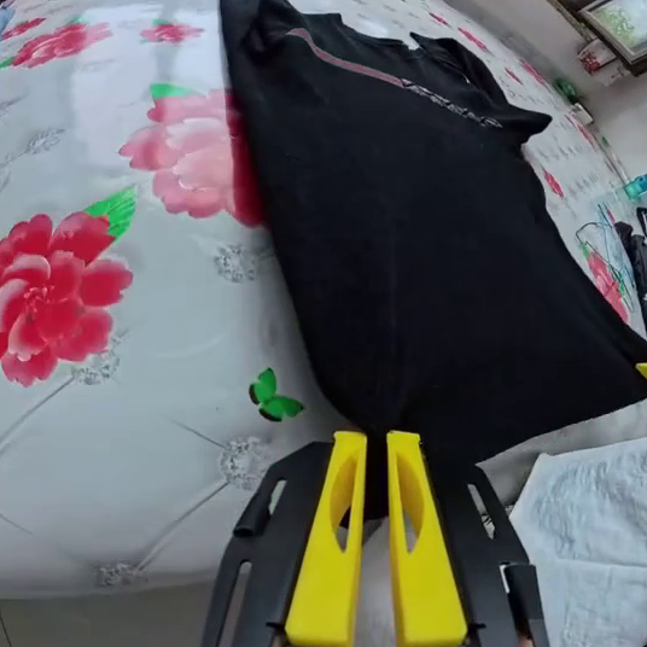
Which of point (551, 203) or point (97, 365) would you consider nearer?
point (97, 365)

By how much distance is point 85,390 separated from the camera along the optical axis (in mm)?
173

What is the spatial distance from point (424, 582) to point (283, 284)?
0.708ft

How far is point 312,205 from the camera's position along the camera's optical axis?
0.899 ft

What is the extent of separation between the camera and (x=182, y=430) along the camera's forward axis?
18.2cm

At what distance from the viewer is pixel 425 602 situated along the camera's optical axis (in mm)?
51

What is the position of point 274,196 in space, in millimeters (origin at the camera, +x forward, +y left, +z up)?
(262, 39, 99)

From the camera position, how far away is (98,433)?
16.5cm

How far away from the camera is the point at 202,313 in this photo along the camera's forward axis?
0.22m

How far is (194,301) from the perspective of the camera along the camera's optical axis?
0.22 m

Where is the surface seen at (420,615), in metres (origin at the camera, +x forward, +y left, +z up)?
(0.048, -0.018, -0.057)

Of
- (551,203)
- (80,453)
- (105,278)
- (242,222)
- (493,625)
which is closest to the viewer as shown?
(493,625)

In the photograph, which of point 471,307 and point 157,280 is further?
point 471,307

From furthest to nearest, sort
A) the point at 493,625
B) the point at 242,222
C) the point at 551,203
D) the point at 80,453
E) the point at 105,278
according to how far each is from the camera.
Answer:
the point at 551,203 → the point at 242,222 → the point at 105,278 → the point at 80,453 → the point at 493,625

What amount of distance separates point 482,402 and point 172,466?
244mm

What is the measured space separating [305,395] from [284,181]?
170 millimetres

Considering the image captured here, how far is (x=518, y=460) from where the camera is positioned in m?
0.28

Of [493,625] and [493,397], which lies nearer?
[493,625]

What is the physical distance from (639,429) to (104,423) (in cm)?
79.4

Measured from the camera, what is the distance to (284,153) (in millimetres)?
283

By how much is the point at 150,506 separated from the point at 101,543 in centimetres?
3.8

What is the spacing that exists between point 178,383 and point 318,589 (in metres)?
0.16

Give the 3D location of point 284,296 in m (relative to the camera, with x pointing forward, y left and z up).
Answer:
(0.244, 0.027, 0.020)
